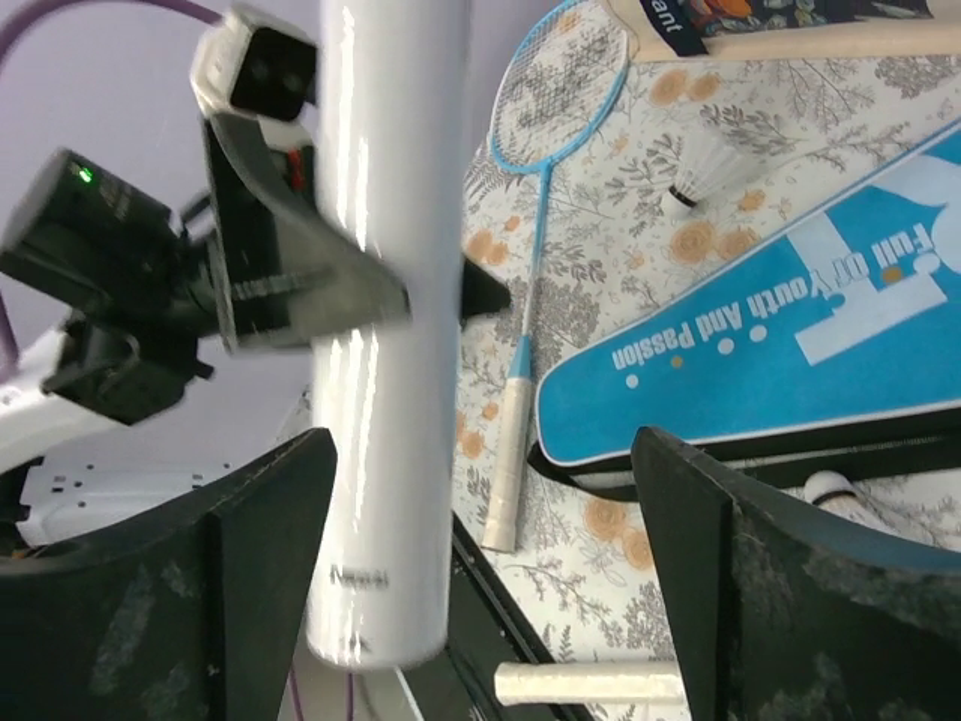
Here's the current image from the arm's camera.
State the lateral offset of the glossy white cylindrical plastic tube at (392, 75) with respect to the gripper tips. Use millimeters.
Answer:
From here, 34 mm to the left.
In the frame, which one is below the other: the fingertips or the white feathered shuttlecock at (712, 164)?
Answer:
The fingertips appear below the white feathered shuttlecock at (712, 164) in the frame.
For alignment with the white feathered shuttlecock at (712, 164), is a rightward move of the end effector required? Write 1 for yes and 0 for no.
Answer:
1
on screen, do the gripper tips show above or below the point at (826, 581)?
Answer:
The gripper tips appear above the point at (826, 581) in the frame.
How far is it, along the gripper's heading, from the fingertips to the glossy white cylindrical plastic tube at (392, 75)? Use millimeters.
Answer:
Close to 149 mm.
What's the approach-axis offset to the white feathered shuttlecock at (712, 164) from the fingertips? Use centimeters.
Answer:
33.2 cm or so.
